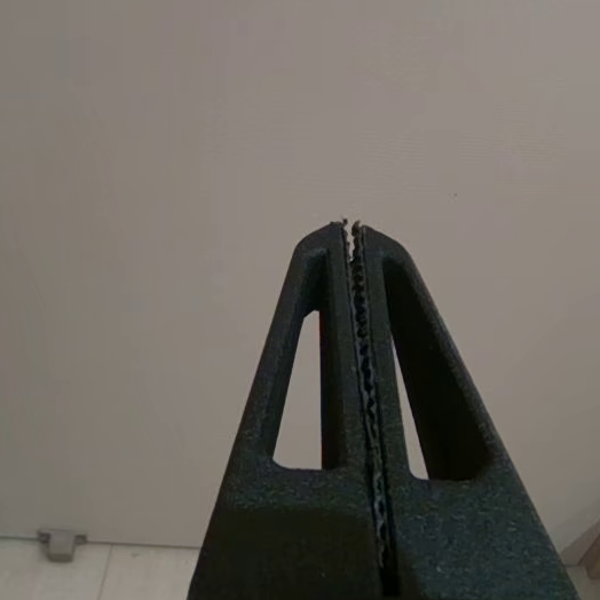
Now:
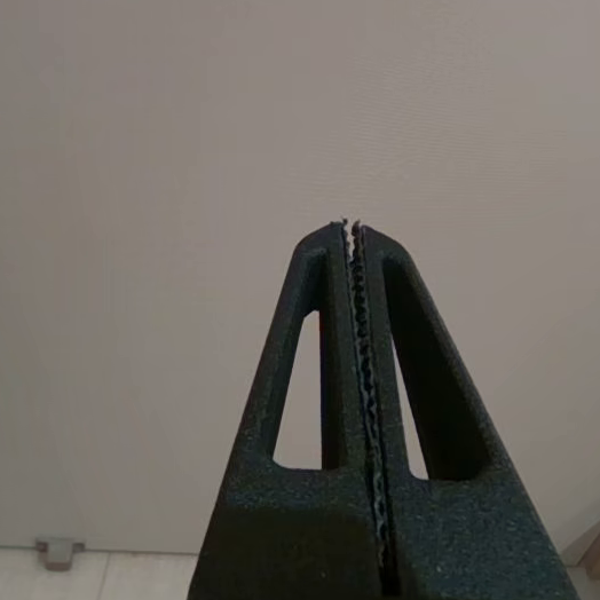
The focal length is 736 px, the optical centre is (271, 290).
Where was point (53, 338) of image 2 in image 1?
[55, 334]
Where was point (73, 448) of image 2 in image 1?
[75, 444]
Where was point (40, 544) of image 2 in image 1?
[42, 535]
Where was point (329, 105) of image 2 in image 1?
[330, 104]
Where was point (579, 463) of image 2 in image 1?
[579, 461]
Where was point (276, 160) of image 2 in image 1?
[277, 158]
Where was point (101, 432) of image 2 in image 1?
[102, 428]
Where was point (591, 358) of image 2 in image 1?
[591, 357]
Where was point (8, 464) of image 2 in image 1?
[10, 460]
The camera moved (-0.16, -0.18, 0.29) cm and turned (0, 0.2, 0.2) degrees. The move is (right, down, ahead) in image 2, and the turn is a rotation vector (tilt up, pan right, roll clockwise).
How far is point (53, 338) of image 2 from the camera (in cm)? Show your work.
Match in image 1: (55, 334)
Lens distortion: small
Corrected for the turn = (55, 334) rotated by (0, -0.2, -0.2) degrees = (52, 335)
Parallax in y = 335 - 338 = -3 px, too small to triangulate
Depth by eye ≈ 63.3 cm
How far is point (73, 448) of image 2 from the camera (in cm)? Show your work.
Match in image 1: (75, 444)
Lens distortion: small
Corrected for the turn = (75, 444) rotated by (0, -0.2, -0.2) degrees = (73, 445)
Parallax in y = 445 - 448 = -3 px, too small to triangulate
Depth by eye ≈ 73.5 cm
